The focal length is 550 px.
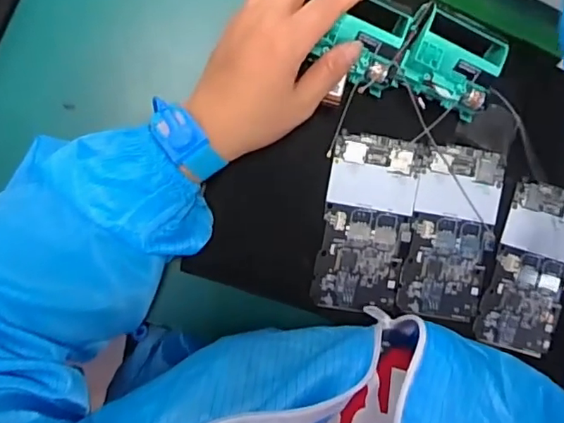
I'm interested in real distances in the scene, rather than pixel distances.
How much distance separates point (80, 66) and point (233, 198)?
146mm

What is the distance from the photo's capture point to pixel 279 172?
408mm

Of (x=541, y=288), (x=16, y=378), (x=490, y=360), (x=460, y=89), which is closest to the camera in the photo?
(x=16, y=378)

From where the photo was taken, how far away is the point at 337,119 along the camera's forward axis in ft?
1.317

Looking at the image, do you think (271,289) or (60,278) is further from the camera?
(271,289)

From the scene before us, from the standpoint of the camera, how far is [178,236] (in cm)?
36.0

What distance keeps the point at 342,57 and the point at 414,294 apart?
185 millimetres

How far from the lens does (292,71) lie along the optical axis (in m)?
0.345

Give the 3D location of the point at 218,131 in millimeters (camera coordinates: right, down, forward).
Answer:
(-41, -51, 348)

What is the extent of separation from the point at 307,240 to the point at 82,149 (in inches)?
6.69

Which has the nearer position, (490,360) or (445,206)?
(490,360)

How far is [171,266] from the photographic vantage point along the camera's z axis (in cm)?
42.0

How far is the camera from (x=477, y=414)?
31.0 cm

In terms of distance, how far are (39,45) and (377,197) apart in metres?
0.265

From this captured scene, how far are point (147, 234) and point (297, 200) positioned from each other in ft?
0.388

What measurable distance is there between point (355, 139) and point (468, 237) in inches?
4.60

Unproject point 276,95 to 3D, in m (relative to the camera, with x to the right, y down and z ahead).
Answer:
(-0.004, -0.073, 0.347)

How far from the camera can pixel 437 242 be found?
1.373ft

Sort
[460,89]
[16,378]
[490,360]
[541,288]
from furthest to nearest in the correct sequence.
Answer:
[541,288] → [460,89] → [490,360] → [16,378]

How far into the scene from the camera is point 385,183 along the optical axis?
40.9 centimetres

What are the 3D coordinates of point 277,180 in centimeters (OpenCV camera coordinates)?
(-0.3, -2.3, 40.9)

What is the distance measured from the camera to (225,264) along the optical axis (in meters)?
0.412

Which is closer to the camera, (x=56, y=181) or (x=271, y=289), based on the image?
(x=56, y=181)
